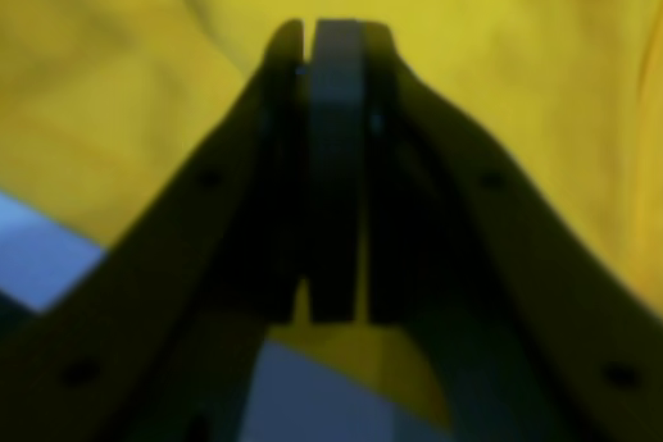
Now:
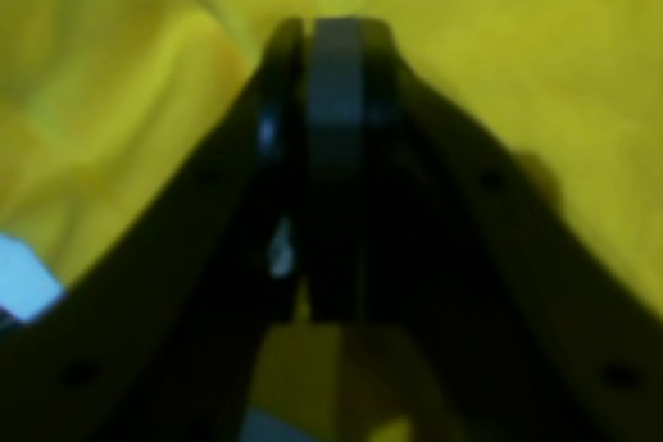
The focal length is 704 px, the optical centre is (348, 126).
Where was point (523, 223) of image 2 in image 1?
on the gripper
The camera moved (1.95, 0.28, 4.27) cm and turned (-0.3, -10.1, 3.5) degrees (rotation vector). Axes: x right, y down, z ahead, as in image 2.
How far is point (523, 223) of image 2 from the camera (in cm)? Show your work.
Same point in image 1: it moves with the camera, so can't triangulate
Depth by eye ≈ 7.5 cm
